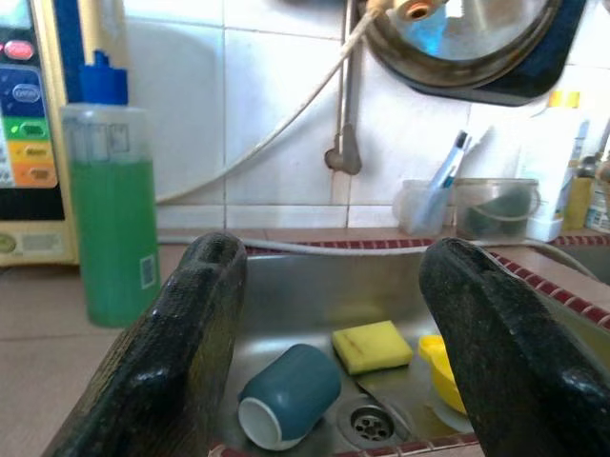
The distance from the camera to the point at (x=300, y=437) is 14.8 in.
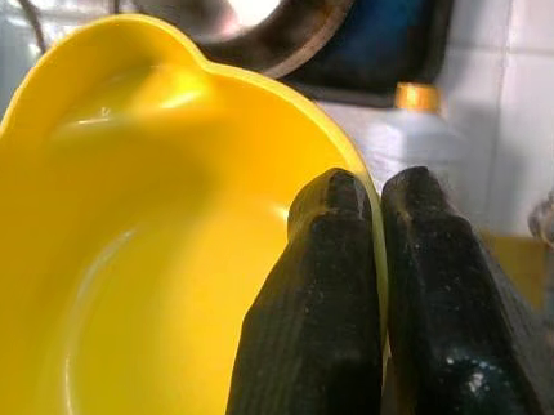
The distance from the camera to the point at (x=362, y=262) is 2.7 in.
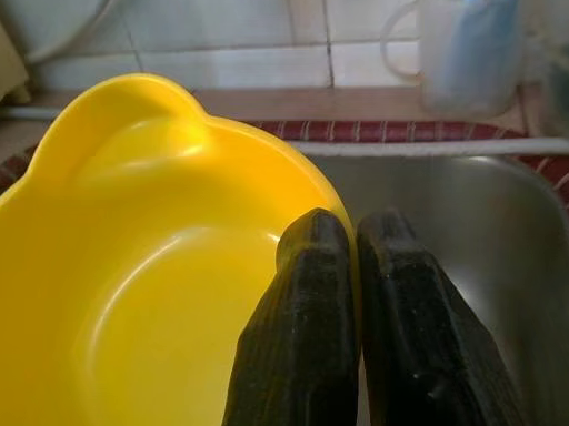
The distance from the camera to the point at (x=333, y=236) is 3.2 in.
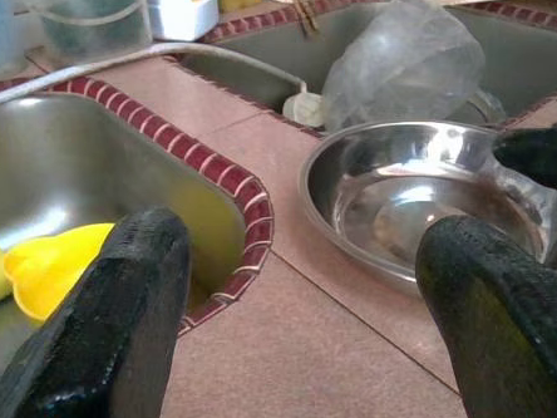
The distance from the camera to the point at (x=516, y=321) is 2.7 in.
